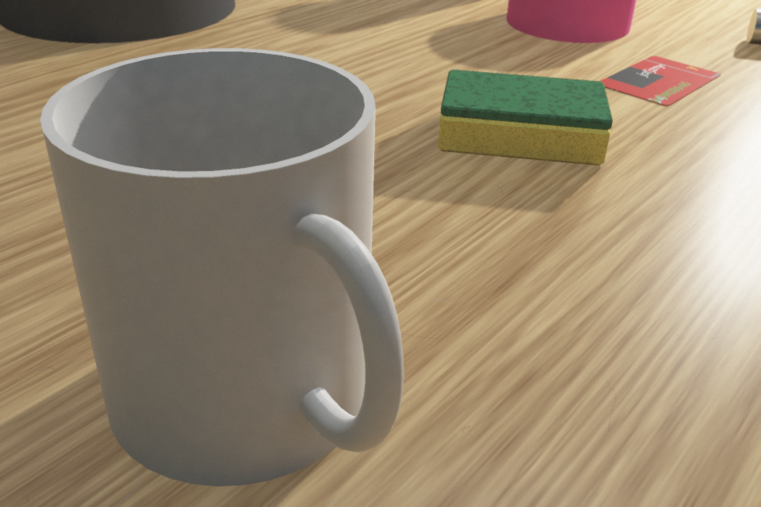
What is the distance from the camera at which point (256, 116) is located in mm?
269

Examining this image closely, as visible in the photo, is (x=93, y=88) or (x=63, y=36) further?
(x=63, y=36)

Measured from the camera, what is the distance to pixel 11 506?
233 mm

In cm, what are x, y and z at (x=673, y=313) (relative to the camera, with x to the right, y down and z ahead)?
(12.1, 2.5, 32.3)

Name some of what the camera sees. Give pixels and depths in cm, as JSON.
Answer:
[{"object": "sponge", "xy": [525, 117], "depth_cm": 42.4}]

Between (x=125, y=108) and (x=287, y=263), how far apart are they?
0.09 m

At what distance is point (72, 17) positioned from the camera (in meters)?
0.57

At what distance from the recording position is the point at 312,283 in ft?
0.70

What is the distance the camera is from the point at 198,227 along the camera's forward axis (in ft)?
0.62

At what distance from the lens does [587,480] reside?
248 mm

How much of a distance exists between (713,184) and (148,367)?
12.75 inches

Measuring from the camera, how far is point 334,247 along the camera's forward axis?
18.9 centimetres

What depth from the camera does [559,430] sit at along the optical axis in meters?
0.27

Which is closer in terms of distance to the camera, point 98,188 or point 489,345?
point 98,188

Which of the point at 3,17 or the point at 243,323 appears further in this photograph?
the point at 3,17

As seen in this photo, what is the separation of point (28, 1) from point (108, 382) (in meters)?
0.44

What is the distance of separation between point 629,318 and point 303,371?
0.15 meters

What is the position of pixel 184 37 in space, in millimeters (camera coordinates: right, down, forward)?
(-150, -166, 598)
